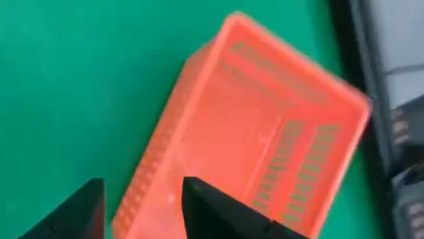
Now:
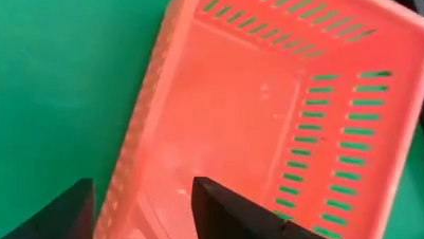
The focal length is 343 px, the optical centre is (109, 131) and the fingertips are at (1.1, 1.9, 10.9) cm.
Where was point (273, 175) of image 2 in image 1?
[252, 183]
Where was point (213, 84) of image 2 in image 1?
[217, 119]
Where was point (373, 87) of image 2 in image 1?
[323, 138]
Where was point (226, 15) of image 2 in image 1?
[234, 75]
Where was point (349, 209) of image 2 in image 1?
[301, 211]
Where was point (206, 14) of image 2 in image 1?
[220, 73]
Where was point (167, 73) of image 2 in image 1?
[187, 113]
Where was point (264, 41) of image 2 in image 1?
[258, 94]
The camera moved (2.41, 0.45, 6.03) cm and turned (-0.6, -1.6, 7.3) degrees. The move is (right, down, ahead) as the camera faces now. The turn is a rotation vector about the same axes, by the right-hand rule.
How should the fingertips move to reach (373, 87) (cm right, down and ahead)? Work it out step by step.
Match in image 1: (323, 138)
Lens distortion: small
Without the rotation = (323, 138) rotated by (0.6, 1.6, -7.3) degrees = (335, 106)
Shift in x = 335 − 373 = -38 px
Pixels from centre = 335 − 109 = 226 px
Depth = (focal length × move right − pixels from centre × move ahead) / shift = (343 × 2.41 − 226 × 6.03) / (-38) = (826.63 − 1362.78) / (-38) = -536.15 / (-38) = 14.1 cm
Right of the camera = (x − centre x) × depth / focal length = (373 − 109) × 14.1 / 343 = 10.9 cm
Down from the camera = (y − centre y) × depth / focal length = (87 − 131) × 14.1 / 343 = -1.8 cm
Offset = (right, down, depth) − fingertips = (10.9, -1.8, 14.1) − (1.1, 1.9, 10.9) = (9.8, -3.7, 3.2) cm
Between the fingers? no
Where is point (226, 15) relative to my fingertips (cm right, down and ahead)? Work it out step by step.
Match in image 1: (234, 75)
Lens distortion: small
Without the rotation = (234, 75) rotated by (0.6, 1.6, -7.3) degrees = (237, 54)
Shift in y = 54 − 15 = 39 px
Pixels from centre = 54 − 131 = -77 px
Depth = (focal length × move down − pixels from centre × move ahead) / shift = (343 × 0.45 − (-77) × 6.03) / 39 = (154.35 − (-464.31)) / 39 = 618.66 / 39 = 15.9 cm
Right of the camera = (x − centre x) × depth / focal length = (226 − 109) × 15.9 / 343 = 5.4 cm
Down from the camera = (y − centre y) × depth / focal length = (15 − 131) × 15.9 / 343 = -5.4 cm
Offset = (right, down, depth) − fingertips = (5.4, -5.4, 15.9) − (1.1, 1.9, 10.9) = (4.3, -7.3, 5.0) cm
Between the fingers? no
